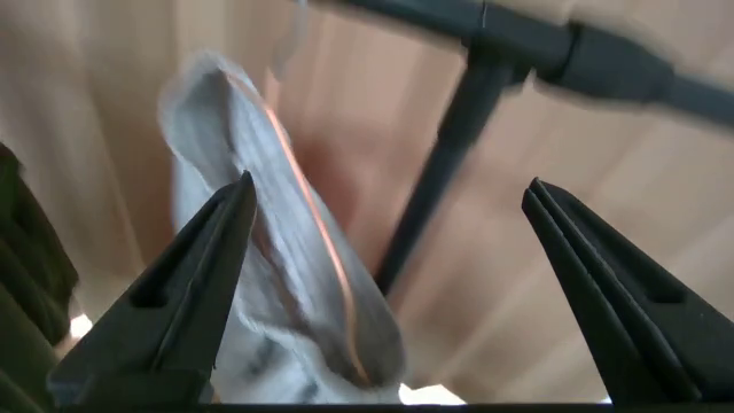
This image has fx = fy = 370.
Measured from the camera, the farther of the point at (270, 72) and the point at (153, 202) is the point at (153, 202).
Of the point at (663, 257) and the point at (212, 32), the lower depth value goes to the point at (212, 32).
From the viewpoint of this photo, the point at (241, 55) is 19 inches away.
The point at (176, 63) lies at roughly 19 inches from the camera.
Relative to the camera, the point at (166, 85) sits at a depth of 20 inches.
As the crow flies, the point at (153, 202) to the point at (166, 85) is 10 inches.
